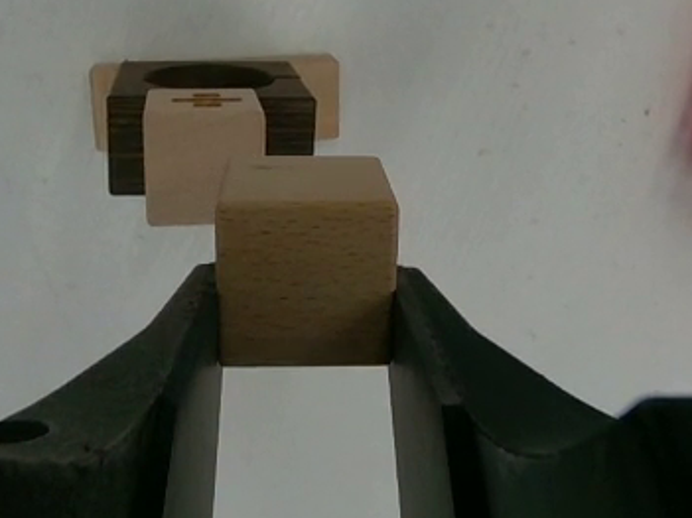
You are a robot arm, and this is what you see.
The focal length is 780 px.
Prompt: When the dark brown block seen at 288,103 is moved over to the tan cube seen at 306,223, does it end up farther from the camera or closer to it?
(A) farther (B) closer
Response: (B) closer

Prompt: Relative to where the tan cube seen at 306,223 is in the frame, is the dark brown block seen at 288,103 up or down?
(A) down (B) up
Response: (B) up

